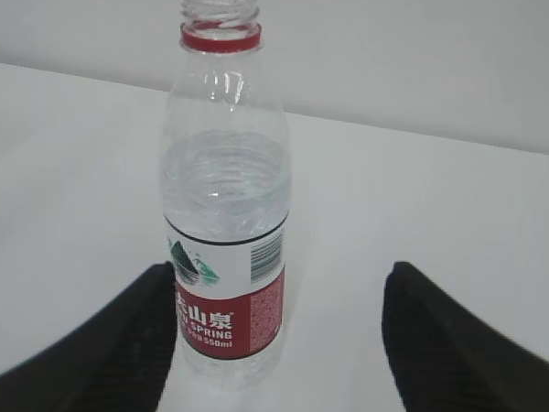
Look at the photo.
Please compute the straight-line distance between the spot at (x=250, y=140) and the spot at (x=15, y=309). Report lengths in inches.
roughly 9.4 inches
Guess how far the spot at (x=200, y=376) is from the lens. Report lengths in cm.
roughly 28.1 centimeters
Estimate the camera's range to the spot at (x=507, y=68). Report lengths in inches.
roughly 18.5 inches
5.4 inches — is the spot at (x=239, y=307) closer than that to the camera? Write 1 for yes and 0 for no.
0
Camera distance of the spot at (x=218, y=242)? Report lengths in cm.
roughly 20.4 centimeters
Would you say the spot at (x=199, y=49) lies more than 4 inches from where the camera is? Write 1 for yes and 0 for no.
1
